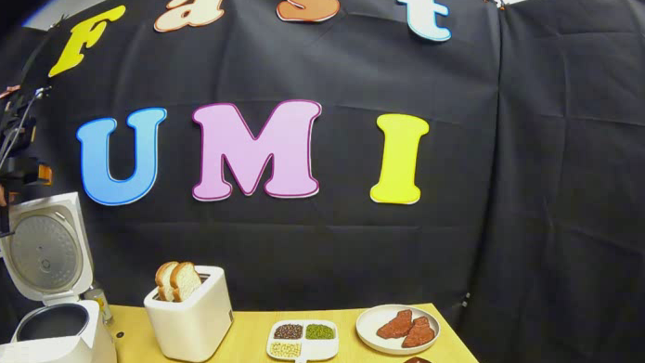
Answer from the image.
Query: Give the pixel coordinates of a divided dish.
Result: 302,340
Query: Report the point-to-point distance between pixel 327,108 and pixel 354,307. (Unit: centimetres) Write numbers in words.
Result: seventy centimetres
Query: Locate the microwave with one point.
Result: no microwave visible
